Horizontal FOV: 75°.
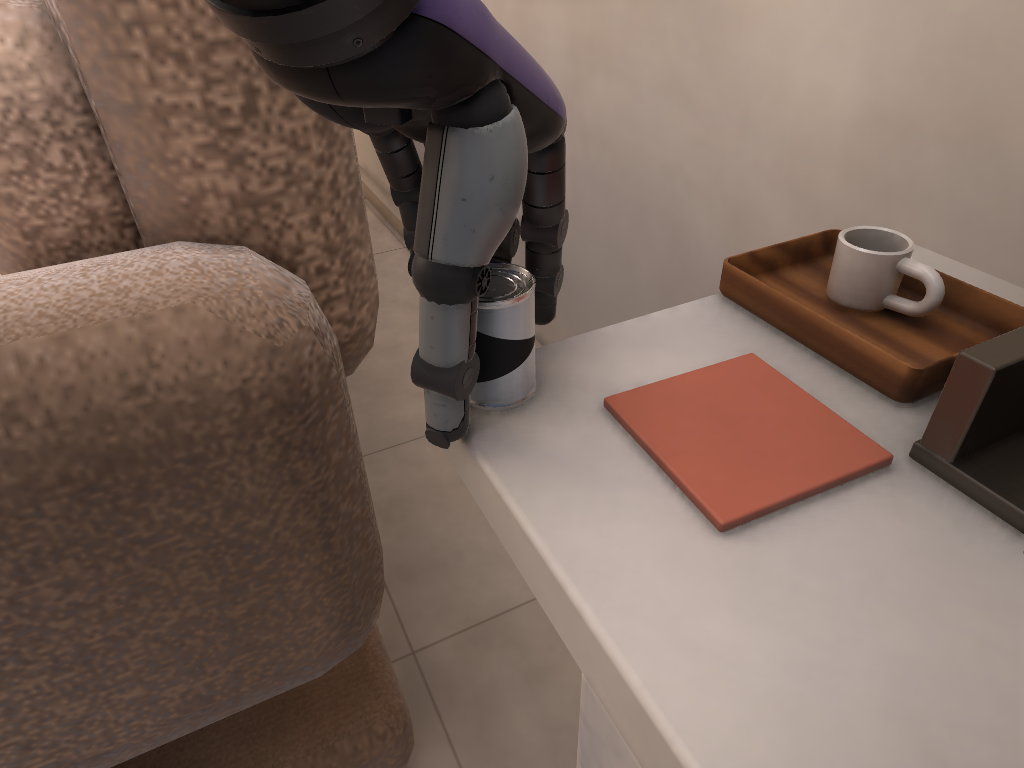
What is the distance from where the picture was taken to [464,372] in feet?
1.233

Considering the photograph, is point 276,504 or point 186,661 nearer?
point 276,504

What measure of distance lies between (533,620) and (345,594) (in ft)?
2.556

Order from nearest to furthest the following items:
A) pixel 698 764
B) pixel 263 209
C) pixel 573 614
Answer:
pixel 698 764 < pixel 573 614 < pixel 263 209

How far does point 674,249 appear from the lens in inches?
51.23

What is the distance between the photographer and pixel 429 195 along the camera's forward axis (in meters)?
0.326

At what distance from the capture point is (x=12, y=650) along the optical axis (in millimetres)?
489

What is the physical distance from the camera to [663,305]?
1.387 metres

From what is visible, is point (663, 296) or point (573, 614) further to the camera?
point (663, 296)

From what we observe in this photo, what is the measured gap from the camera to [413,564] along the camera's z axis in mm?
1457

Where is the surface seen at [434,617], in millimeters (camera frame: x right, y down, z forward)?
(-157, 472, 1347)

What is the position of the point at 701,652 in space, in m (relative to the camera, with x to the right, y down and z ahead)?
(0.082, 0.117, 0.290)

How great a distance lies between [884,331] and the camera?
490 millimetres

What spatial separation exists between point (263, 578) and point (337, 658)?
0.563ft

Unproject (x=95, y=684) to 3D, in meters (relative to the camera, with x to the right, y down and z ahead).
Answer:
(-0.337, 0.243, 0.540)

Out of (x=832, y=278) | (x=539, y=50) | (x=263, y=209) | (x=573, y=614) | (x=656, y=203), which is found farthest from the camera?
(x=539, y=50)

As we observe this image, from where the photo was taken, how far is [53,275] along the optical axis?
477 mm

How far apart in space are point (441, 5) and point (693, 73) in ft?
3.259

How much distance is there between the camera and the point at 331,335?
1.874 ft

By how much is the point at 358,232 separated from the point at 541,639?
3.094 feet

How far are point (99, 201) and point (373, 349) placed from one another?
5.321ft

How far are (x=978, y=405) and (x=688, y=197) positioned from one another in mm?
954

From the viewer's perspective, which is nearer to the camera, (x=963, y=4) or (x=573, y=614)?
(x=573, y=614)
